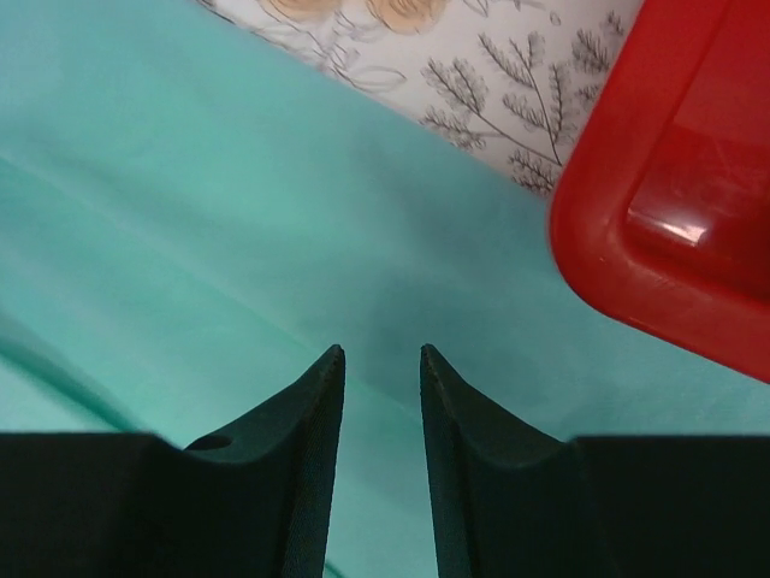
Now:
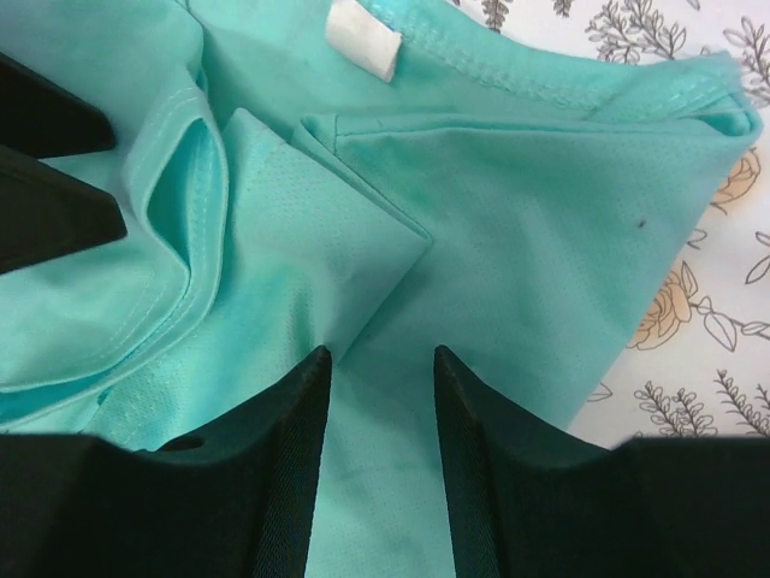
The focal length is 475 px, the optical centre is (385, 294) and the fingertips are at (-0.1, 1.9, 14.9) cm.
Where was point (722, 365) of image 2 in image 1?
[480, 30]
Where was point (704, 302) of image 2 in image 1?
out of view
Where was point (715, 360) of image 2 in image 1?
[474, 28]
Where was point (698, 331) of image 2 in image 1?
[456, 7]
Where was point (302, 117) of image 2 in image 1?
out of view
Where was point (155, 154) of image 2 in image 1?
out of view
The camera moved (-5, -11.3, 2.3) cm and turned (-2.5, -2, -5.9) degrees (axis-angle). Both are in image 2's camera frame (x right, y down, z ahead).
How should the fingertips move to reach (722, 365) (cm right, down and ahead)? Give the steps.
Match in image 1: (480, 30)
Lens distortion: small
With the camera's turn undone = (480, 30) rotated by (2.5, 2, 5.9) degrees = (529, 12)
Parallax in y = 12 - 365 = -353 px
Pixels from centre = 12 - 294 = -282 px
Depth = (focal length * move down - pixels from centre * move ahead) / parallax = (475 * (-11.3) - (-282) * 2.3) / (-353) = (-5367.5 - (-648.6)) / (-353) = -4718.9 / (-353) = 13.4 cm
Right of the camera: about 9.7 cm
Down from the camera: about 2.0 cm
From the fingertips = (right, down, depth) - fingertips = (9.7, 2.0, 13.4) - (-0.1, 1.9, 14.9) = (9.8, 0.1, -1.5) cm
Between the fingers? no
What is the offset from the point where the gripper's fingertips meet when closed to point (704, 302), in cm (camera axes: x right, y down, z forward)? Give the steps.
Match in image 1: out of view, so can't triangulate
Depth by eye: about 13.1 cm
Right of the camera = (x - centre x) * depth / focal length = (704 - 385) * 13.1 / 475 = 8.8 cm
Down from the camera = (y - centre y) * depth / focal length = (302 - 294) * 13.1 / 475 = 0.2 cm
From the fingertips = (right, down, depth) - fingertips = (8.8, 0.2, 13.1) - (-0.1, 1.9, 14.9) = (8.9, -1.7, -1.8) cm
Between the fingers? no
